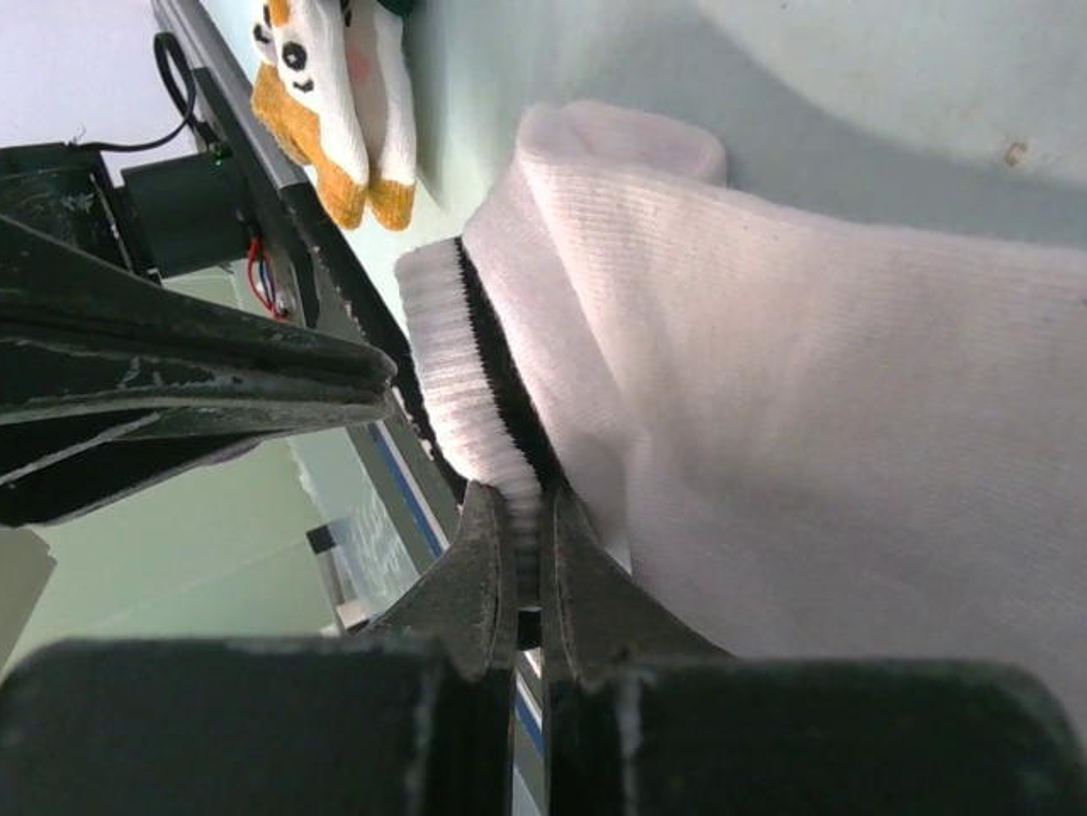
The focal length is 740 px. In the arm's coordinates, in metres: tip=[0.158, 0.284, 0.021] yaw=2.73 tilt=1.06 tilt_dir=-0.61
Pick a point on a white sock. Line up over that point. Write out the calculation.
White sock: pixel (902, 429)
Where the gripper would land: (597, 464)
Error right in the image ≈ 0.059 m
Error up in the image ≈ 0.060 m
Image right, in the arm's axes = (cos(yaw), sin(yaw)) = (cos(2.73), sin(2.73)) = (-0.916, 0.400)
Image up, in the arm's axes = (-sin(yaw), cos(yaw)) = (-0.400, -0.916)
Move = error right × image right + error up × image up = 0.059 × (-0.916, 0.400) + 0.060 × (-0.400, -0.916) = (-0.078, -0.031) m
Goal = tip + move = (0.158, 0.284) + (-0.078, -0.031) = (0.080, 0.253) m
Distance to move = √((-0.078)² + (-0.031)²) = 0.084 m
Lined up already (within 0.02 m)? 0.084 ≥ 0.02, so no
